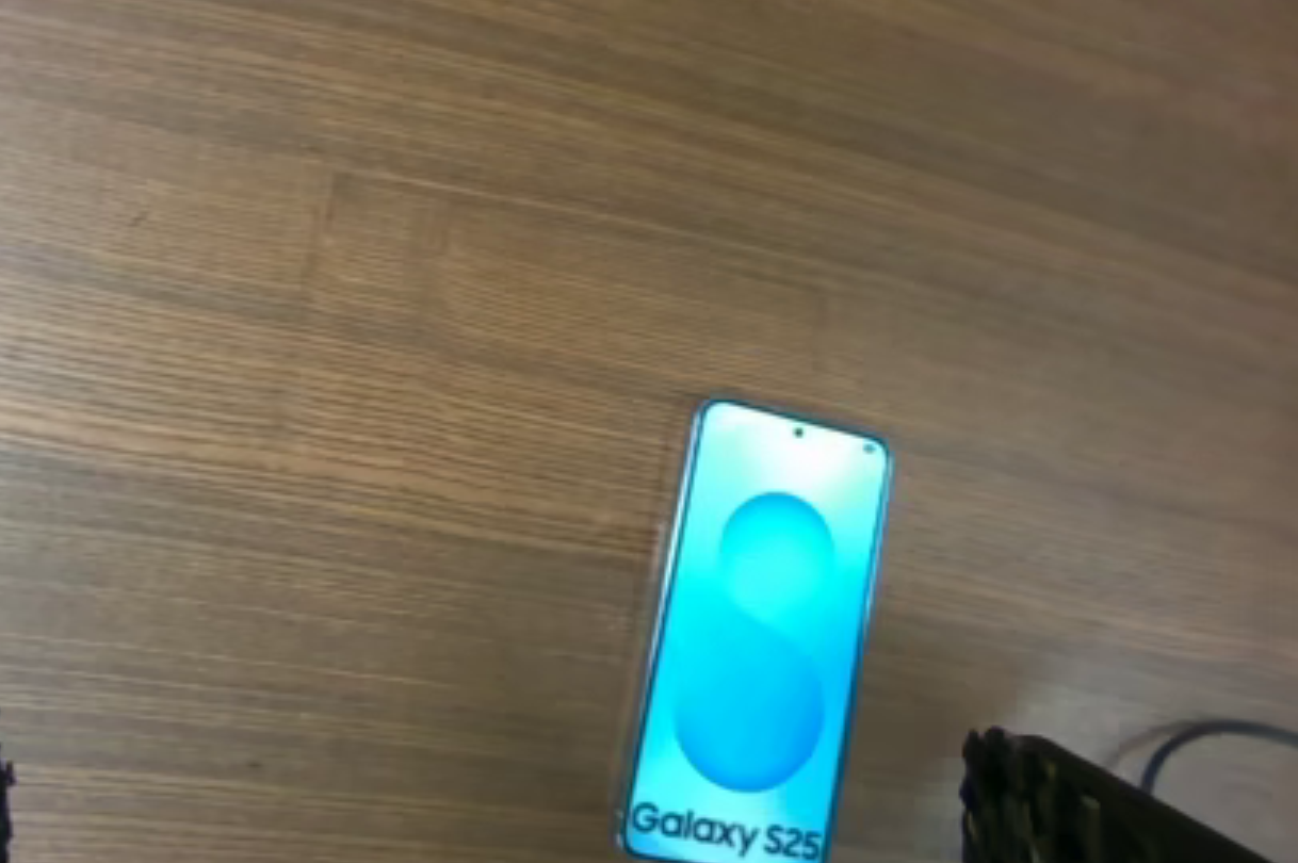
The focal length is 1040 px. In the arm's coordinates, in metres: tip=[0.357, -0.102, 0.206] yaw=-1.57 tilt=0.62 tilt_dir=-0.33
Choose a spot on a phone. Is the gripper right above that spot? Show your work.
Phone: at (743, 733)
Spot straight below the gripper: (334, 619)
Offset right in the image ≈ 0.128 m
Offset up in the image ≈ -0.036 m
Image right, in the arm's axes = (cos(yaw), sin(yaw)) = (cos(-1.57), sin(-1.57)) = (0.001, -1.000)
Image up, in the arm's axes = (-sin(yaw), cos(yaw)) = (1.000, 0.001)
Move = offset right × image right + offset up × image up = 0.128 × (0.001, -1.000) + (-0.036) × (1.000, 0.001) = (-0.036, -0.128) m
Target = tip + move = (0.357, -0.102) + (-0.036, -0.128) = (0.321, -0.230) m
Distance to move = √((-0.036)² + (-0.128)²) = 0.133 m
Lined up (within 0.02 m)? 0.133 ≥ 0.02, so no
